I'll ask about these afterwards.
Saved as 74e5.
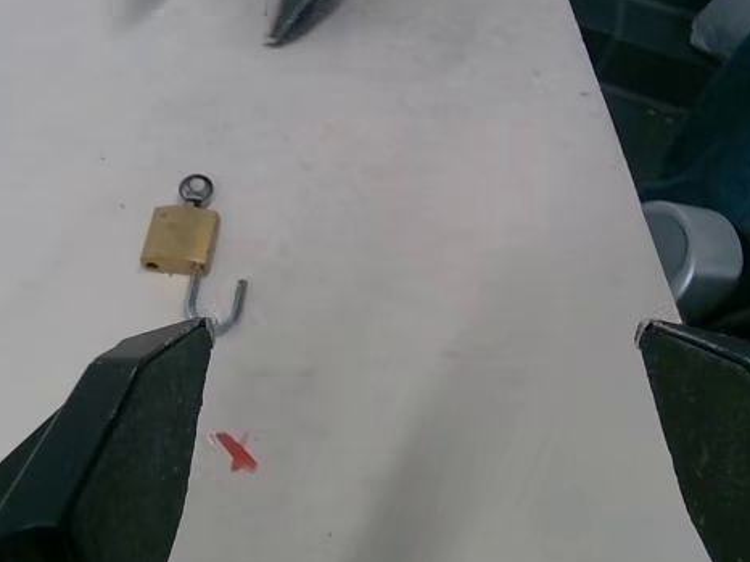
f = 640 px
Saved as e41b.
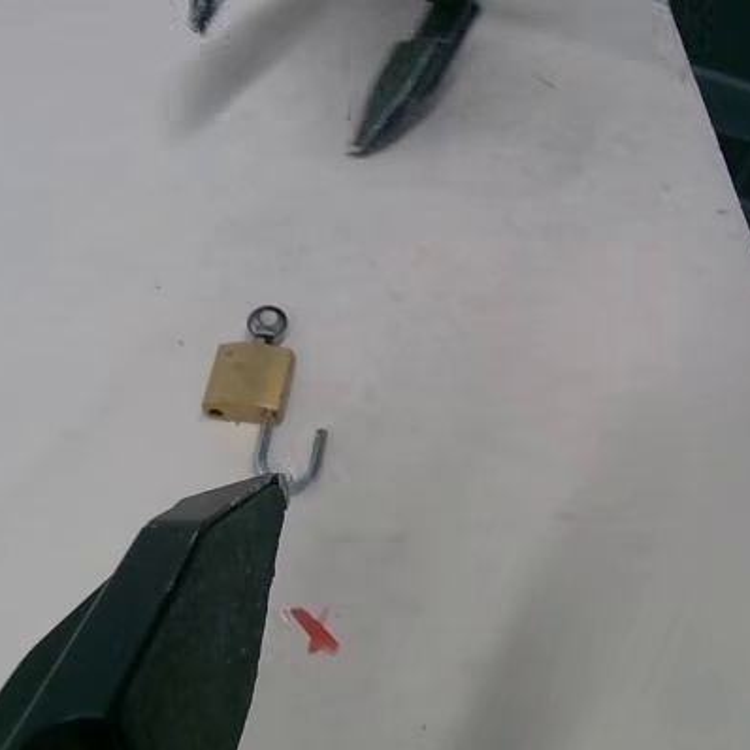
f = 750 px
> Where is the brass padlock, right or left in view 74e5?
left
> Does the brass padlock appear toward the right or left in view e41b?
left
